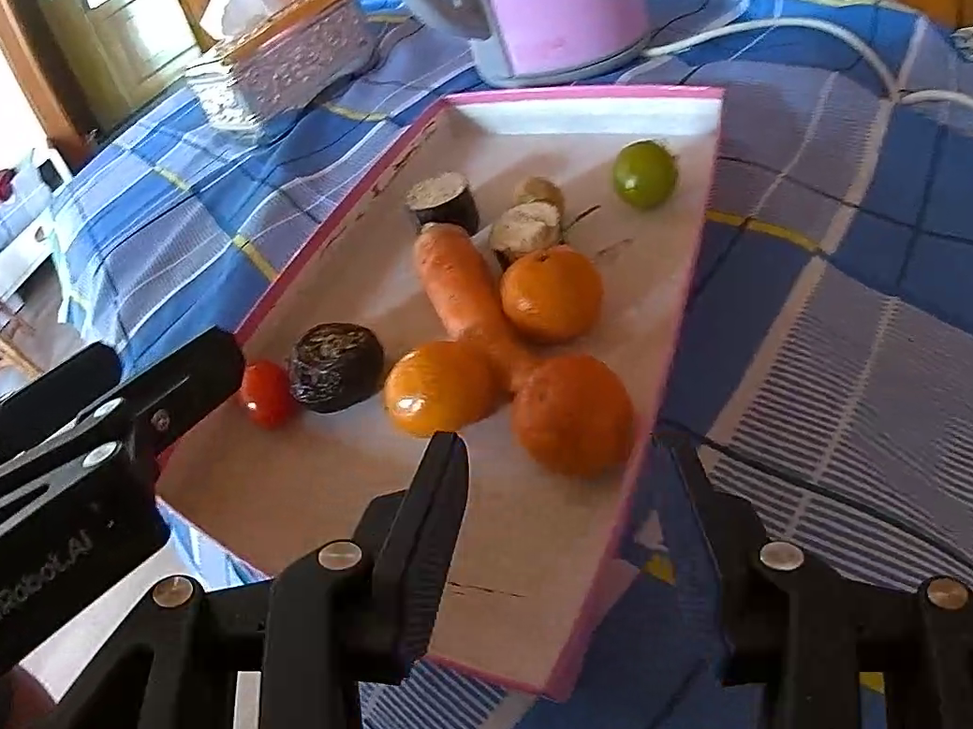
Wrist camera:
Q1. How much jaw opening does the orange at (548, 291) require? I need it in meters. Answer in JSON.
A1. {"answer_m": 0.039}

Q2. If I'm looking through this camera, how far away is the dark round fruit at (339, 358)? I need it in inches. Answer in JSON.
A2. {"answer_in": 8.7}

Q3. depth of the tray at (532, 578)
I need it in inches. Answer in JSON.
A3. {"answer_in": 6.5}

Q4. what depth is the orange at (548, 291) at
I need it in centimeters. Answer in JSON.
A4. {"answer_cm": 21.8}

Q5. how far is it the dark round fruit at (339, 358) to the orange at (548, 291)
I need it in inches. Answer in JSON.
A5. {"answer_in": 3.5}

